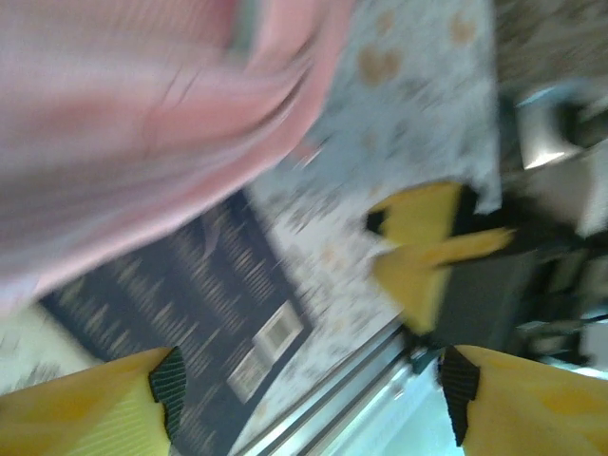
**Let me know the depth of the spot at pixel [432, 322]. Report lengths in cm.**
17.0 cm

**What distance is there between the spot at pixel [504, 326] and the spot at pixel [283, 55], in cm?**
22.5 cm

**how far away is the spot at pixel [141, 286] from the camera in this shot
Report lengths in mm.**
194 mm

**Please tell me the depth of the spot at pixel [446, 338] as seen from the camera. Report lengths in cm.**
17.2 cm

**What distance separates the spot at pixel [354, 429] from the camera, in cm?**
35.4 cm

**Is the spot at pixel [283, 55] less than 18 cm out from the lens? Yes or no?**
no

